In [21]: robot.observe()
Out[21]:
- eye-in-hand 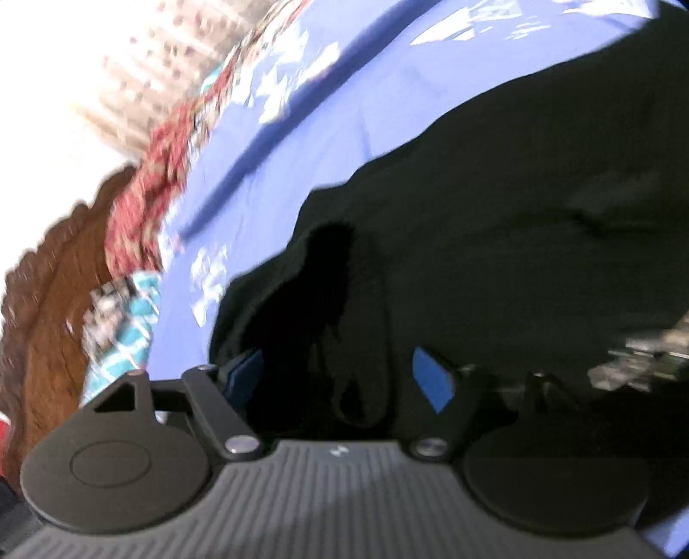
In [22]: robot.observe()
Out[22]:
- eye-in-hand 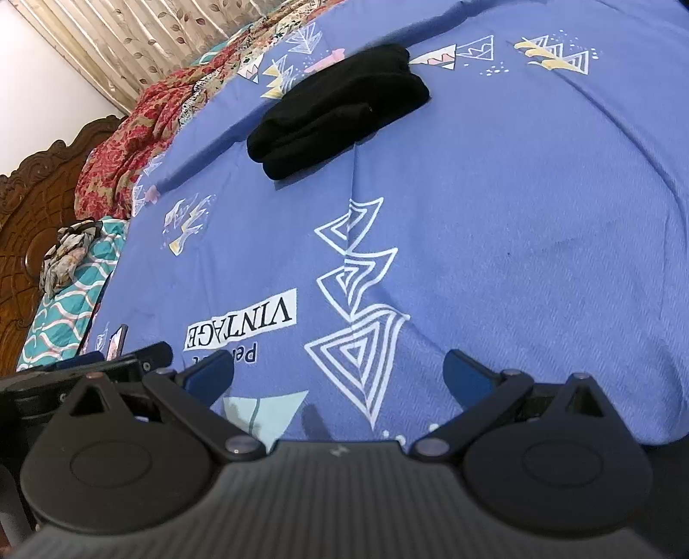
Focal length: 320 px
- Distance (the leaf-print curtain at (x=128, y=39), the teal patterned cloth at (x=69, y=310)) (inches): 50
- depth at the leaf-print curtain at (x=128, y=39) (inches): 37
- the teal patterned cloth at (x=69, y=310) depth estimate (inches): 24
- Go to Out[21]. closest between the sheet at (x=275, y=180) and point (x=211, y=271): sheet at (x=275, y=180)
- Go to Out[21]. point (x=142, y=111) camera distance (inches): 46
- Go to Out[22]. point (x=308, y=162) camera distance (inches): 15
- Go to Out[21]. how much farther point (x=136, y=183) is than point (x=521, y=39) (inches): 29
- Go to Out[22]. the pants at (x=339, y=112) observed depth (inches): 13
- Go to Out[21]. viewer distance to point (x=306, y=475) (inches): 2
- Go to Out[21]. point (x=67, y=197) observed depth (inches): 40
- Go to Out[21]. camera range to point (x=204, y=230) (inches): 27
